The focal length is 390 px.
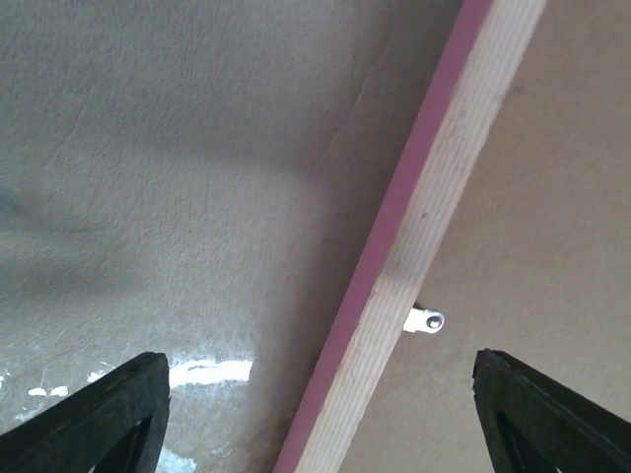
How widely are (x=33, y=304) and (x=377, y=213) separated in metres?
0.12

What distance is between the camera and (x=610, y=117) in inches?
8.09

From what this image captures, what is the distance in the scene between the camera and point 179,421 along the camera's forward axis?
13.3 centimetres

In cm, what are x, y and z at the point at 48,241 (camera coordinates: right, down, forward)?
(-7.2, 0.1, 10.3)

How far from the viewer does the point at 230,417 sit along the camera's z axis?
14.3cm

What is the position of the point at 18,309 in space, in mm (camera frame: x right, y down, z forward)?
(-81, 20, 103)

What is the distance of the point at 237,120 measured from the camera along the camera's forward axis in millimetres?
120

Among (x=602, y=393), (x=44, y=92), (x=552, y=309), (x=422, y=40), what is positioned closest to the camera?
(x=44, y=92)

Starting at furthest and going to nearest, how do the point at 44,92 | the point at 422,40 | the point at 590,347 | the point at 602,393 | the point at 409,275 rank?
the point at 602,393, the point at 590,347, the point at 422,40, the point at 409,275, the point at 44,92

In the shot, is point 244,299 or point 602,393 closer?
point 244,299

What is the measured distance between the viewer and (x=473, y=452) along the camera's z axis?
0.22 m

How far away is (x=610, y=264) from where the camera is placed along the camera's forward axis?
0.24 metres

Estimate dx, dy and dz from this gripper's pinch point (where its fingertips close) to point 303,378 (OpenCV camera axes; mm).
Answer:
(-7, 23, 59)

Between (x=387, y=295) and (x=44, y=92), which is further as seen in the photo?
(x=387, y=295)

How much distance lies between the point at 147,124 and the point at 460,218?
0.427 feet

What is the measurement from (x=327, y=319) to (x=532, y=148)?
0.418 feet

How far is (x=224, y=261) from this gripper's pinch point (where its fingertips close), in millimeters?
53

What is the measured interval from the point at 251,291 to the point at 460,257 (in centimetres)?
9.7

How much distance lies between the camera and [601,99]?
0.651 feet

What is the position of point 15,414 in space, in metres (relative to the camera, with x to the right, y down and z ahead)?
(-0.086, 0.050, 0.108)

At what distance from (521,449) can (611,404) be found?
0.947 feet

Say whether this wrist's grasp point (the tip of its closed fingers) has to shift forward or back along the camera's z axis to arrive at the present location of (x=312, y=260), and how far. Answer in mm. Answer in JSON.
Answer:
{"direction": "forward", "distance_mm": 49}

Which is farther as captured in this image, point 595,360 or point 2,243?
point 595,360

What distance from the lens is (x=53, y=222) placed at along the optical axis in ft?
0.34

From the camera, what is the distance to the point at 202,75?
112 mm

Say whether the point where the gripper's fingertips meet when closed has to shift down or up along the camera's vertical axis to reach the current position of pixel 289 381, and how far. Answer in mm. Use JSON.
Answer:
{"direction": "down", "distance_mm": 23}

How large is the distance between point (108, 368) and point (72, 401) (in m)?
0.06
